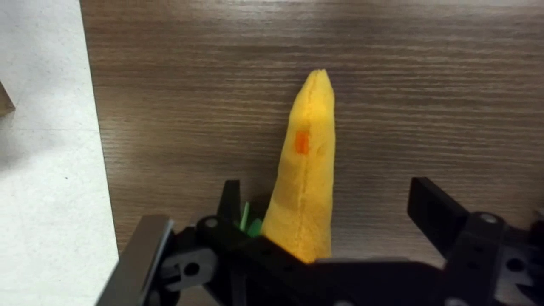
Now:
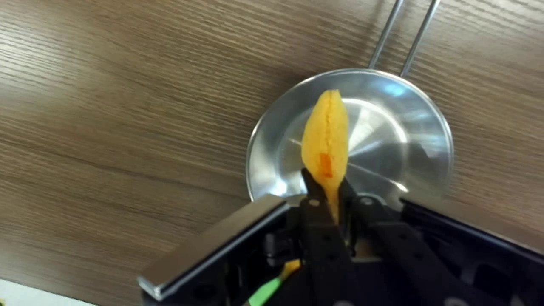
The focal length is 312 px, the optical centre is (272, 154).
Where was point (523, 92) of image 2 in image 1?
out of view
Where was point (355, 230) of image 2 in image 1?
on the gripper
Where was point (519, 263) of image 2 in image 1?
on the gripper
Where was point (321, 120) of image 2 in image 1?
moved
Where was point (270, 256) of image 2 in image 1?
on the gripper
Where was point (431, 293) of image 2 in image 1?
on the gripper
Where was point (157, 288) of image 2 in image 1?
on the gripper
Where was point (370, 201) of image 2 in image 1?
on the gripper
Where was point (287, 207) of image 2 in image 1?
on the gripper
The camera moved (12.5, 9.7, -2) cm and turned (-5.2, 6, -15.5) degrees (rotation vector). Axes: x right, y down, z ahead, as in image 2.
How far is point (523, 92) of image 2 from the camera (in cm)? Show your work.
In image 1: out of view, so can't triangulate
Estimated depth ≈ 21.3 cm
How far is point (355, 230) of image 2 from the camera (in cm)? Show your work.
In image 1: it moves with the camera, so can't triangulate
Estimated depth ≈ 12.9 cm
